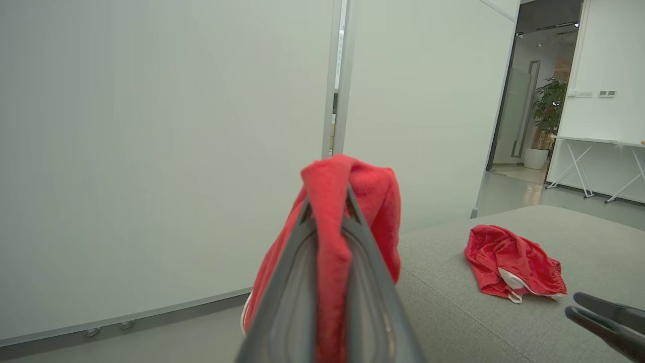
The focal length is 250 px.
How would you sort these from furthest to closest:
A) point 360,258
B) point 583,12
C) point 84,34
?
point 583,12 → point 84,34 → point 360,258

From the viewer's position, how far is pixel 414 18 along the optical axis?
0.90 meters

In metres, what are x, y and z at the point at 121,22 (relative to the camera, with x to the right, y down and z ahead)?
(-0.443, -0.334, 0.519)

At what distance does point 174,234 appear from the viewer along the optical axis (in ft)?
2.21

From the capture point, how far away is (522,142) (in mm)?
4421

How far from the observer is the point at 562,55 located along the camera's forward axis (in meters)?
3.94

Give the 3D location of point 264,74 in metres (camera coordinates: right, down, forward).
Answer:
(-0.165, -0.282, 0.695)

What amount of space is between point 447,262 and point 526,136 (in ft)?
17.09

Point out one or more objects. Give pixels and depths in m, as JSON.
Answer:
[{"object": "cloth", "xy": [330, 218], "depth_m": 0.072}]

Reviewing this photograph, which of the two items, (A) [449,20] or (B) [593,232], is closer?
(B) [593,232]

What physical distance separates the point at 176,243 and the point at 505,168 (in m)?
5.20

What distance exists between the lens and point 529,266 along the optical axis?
0.47 meters

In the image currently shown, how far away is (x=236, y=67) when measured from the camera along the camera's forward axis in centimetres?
65.5

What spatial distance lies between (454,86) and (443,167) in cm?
36.7

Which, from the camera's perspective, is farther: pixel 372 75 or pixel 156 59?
pixel 372 75

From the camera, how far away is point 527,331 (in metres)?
0.38

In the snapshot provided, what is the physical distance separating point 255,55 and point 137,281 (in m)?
0.69

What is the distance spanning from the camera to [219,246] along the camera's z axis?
0.74 meters
